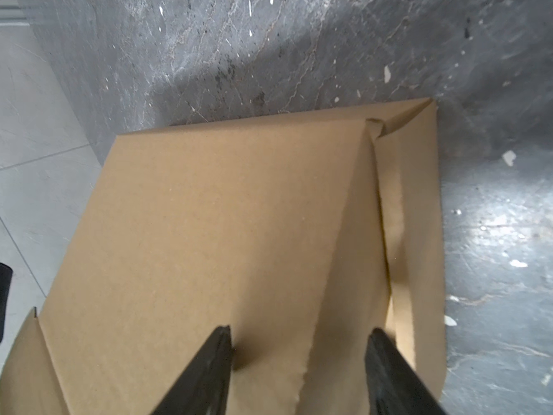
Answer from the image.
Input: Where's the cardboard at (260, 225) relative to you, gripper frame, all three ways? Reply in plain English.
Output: Relative to the gripper's fingertips, the cardboard at (260, 225) is positioned 0.017 metres to the left, 0.025 metres up and 0.027 metres forward.
